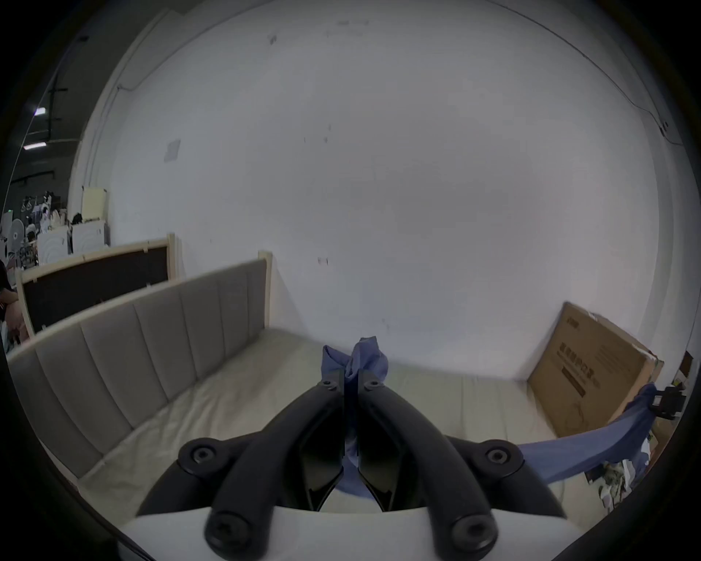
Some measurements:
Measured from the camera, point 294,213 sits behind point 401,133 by 0.192 m.
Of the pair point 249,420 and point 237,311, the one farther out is point 237,311.
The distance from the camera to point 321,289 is 0.939 m.
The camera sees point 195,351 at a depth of 0.532 m.
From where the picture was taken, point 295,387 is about 0.659 m away.
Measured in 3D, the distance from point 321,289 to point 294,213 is 0.365 m.
